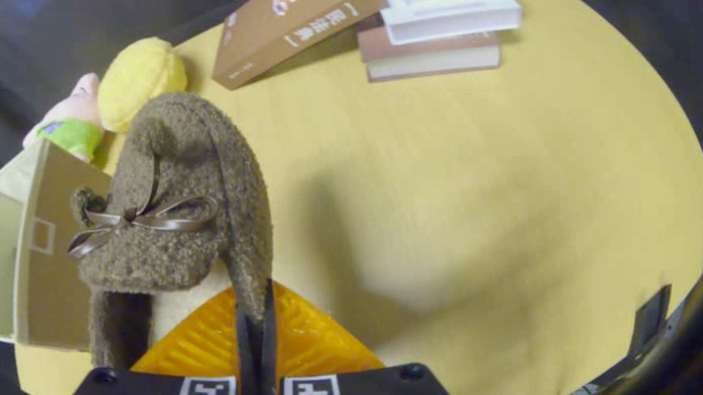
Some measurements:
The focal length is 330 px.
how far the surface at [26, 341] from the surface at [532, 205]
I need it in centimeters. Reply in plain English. As the crow flies, the surface at [26, 341] to the surface at [532, 205] is 48.3 centimeters.
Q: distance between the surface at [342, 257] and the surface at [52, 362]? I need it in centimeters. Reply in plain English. The estimated distance from the surface at [52, 362] to the surface at [342, 257] is 51.7 centimeters.
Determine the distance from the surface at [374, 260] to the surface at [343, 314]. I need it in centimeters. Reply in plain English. The actual distance between the surface at [374, 260] and the surface at [343, 314] is close to 6.6 centimeters.
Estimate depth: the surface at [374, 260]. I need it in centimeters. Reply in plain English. Measured from the camera, the surface at [374, 260] is 31.7 centimeters away.
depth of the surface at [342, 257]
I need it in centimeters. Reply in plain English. The distance from the camera to the surface at [342, 257] is 32.5 centimeters.
